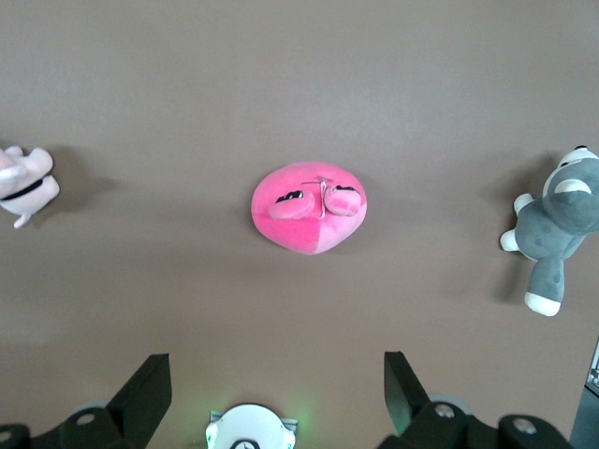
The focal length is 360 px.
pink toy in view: true
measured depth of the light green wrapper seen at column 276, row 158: no light green wrapper visible
